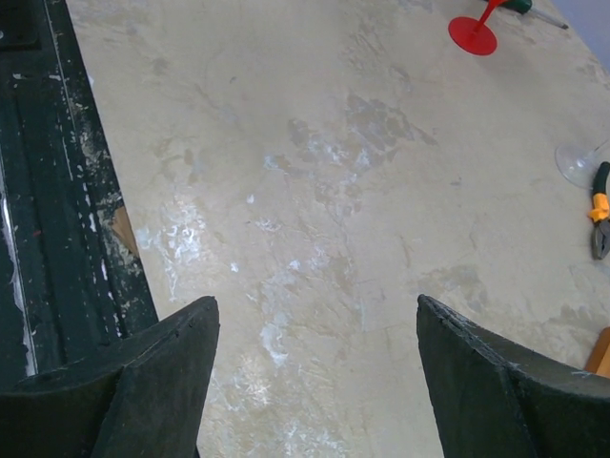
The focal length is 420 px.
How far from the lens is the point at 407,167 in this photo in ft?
1.481

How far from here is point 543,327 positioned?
397mm

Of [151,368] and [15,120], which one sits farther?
[15,120]

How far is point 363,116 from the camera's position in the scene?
47.1 cm

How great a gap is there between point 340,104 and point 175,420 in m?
0.420

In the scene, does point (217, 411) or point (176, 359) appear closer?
point (176, 359)

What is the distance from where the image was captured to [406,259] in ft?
1.317

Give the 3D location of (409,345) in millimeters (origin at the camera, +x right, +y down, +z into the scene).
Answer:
(94, 105, 364)

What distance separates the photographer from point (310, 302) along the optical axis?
365 mm

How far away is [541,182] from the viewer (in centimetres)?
48.1

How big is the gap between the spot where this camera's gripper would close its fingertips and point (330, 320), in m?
0.221

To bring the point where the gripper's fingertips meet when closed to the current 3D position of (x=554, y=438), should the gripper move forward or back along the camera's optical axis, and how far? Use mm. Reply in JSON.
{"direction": "back", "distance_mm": 88}

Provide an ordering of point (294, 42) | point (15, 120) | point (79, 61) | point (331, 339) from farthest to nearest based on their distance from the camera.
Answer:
point (294, 42) → point (79, 61) → point (15, 120) → point (331, 339)

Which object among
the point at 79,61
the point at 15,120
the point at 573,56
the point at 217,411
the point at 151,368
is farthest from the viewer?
the point at 573,56

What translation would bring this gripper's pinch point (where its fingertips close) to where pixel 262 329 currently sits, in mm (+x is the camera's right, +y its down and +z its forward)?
(-40, 56, 200)

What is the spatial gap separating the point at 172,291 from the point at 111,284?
4.9cm

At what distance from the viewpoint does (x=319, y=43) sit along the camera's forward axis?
0.509 m

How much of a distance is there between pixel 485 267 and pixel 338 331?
172 mm

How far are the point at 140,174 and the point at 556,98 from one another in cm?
54.2

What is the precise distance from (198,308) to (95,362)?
0.139 feet

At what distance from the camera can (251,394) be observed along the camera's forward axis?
1.065ft

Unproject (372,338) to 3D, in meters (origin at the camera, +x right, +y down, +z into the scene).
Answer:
(0.060, 0.096, 0.361)

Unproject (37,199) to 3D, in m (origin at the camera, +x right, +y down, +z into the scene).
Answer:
(-0.229, -0.025, 0.362)

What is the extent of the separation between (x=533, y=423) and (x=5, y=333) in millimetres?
360

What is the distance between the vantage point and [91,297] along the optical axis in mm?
337

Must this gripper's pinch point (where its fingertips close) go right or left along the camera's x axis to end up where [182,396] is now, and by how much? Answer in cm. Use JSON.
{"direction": "left", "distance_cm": 3.7}

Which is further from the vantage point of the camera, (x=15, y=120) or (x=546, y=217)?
(x=546, y=217)
